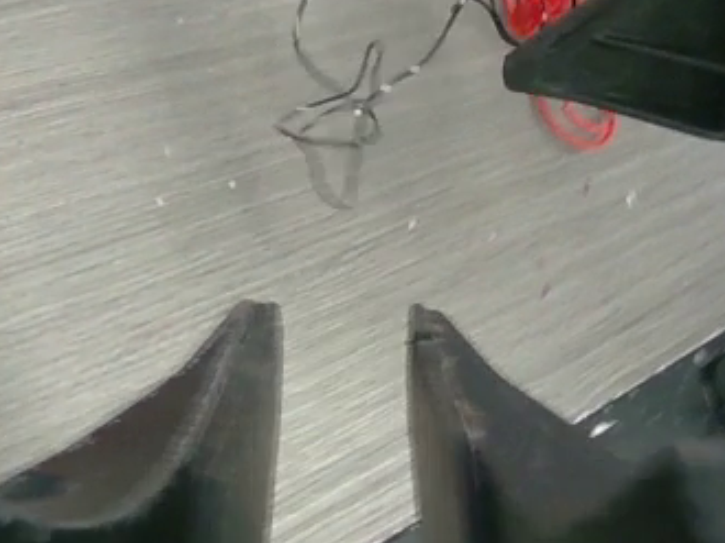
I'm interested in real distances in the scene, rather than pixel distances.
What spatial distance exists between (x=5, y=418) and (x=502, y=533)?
29.3 centimetres

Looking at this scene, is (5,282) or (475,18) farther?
(475,18)

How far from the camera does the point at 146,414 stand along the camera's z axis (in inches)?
3.76

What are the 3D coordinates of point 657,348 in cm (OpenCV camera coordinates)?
(16.9, 4.4, 49.7)

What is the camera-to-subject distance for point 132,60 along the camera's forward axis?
1.209ft

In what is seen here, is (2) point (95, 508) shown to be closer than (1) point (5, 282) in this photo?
Yes

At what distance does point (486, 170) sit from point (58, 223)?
0.728ft

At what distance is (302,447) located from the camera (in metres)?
0.38

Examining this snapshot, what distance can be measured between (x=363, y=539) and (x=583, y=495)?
0.33 meters

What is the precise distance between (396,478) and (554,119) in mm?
222

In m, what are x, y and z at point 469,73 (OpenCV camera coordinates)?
(0.058, -0.107, 0.462)

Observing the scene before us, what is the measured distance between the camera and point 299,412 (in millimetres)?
380

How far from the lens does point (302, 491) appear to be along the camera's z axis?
37.4 cm

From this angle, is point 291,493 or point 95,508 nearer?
point 95,508

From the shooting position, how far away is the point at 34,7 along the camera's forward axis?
0.35 metres

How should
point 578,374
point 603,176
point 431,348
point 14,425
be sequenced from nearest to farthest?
point 431,348 < point 14,425 < point 578,374 < point 603,176

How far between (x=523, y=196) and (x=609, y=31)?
0.19 meters

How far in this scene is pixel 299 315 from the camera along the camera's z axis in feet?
1.27

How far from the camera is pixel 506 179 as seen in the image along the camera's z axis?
0.46 m

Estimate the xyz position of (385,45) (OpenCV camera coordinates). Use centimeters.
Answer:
(1.2, -11.6, 43.8)

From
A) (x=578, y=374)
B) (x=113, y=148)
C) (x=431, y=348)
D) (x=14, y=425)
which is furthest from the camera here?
(x=578, y=374)

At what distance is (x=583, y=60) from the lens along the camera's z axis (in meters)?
0.29

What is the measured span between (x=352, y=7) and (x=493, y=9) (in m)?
0.09
